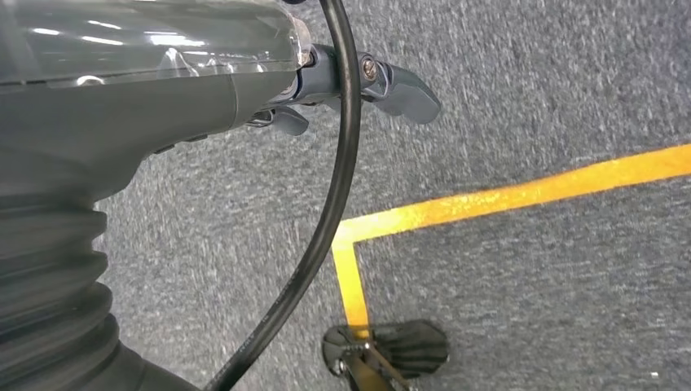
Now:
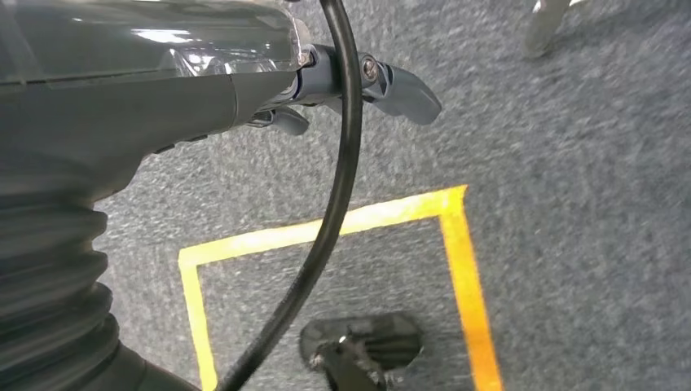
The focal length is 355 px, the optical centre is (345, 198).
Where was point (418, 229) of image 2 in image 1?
[428, 234]
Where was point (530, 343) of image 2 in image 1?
[541, 351]
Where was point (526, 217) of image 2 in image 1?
[539, 223]
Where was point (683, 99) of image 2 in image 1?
out of view
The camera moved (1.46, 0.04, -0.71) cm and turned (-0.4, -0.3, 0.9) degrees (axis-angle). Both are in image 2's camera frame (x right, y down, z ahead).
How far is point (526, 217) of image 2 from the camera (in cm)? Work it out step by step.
In image 1: (539, 223)
Lens distortion: small
With the camera's turn undone = (539, 223) rotated by (0.4, 0.3, -0.9) degrees = (542, 218)
Shift in x = 542 − 526 = 16 px
Pixels from centre = 542 − 345 = 197 px
Depth = (focal length × move right − pixels from centre × move ahead) / shift = (355 × 1.46 − 197 × (-0.71)) / 16 = (518.3 − (-139.87)) / 16 = 658.17 / 16 = 41.1 cm
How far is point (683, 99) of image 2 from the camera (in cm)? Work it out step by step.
In image 1: out of view, so can't triangulate
Estimated depth ≈ 36.2 cm
